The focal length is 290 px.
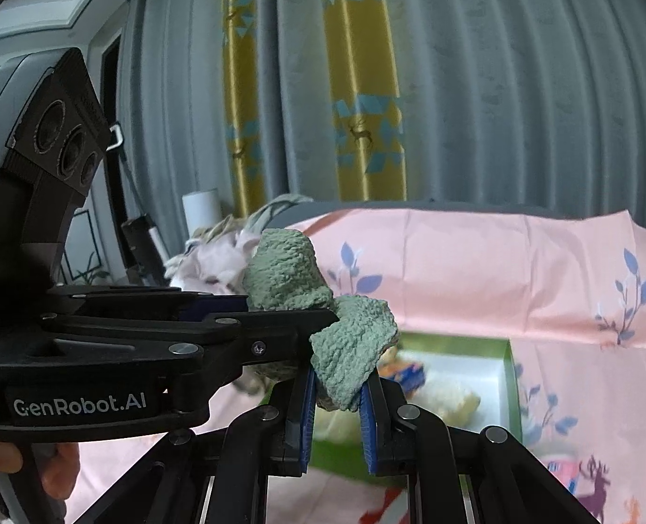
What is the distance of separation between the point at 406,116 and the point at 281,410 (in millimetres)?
990

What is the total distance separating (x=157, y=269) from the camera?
1.188 metres

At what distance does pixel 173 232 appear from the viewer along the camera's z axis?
4.776 ft

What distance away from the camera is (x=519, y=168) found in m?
0.720

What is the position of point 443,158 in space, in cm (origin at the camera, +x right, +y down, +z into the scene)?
(38.0, -33.6, 83.0)

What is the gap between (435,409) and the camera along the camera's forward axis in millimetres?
242

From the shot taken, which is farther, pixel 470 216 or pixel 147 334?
pixel 470 216

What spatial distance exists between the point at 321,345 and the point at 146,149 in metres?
1.745

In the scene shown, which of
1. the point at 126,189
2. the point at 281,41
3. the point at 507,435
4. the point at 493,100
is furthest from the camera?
the point at 126,189

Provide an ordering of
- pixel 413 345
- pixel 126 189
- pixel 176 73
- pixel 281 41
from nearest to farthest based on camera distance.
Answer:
1. pixel 413 345
2. pixel 281 41
3. pixel 176 73
4. pixel 126 189

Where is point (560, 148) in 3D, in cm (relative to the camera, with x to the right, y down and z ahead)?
(74.3, -38.3, 64.1)

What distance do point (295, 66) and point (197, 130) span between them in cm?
57.6

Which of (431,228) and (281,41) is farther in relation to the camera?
(281,41)

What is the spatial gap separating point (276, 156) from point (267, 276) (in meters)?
0.970

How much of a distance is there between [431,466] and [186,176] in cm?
149.2

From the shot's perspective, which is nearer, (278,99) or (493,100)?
(493,100)

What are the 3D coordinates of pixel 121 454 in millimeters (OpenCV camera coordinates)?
(-275, 247, 251)

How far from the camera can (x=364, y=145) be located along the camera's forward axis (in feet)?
2.907

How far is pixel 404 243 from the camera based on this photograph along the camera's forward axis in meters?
0.534

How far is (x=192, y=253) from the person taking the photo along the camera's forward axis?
0.609 meters

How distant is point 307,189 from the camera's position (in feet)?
3.339

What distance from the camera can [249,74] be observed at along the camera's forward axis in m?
0.976
